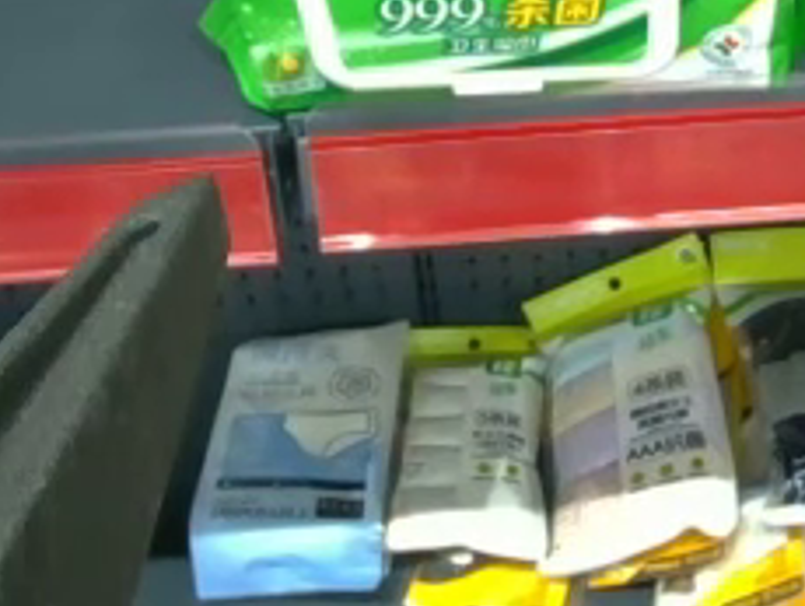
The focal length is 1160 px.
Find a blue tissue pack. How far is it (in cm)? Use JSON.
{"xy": [285, 516], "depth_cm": 71.7}
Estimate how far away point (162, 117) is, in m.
0.39
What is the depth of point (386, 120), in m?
0.38
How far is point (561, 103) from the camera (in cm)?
38.5
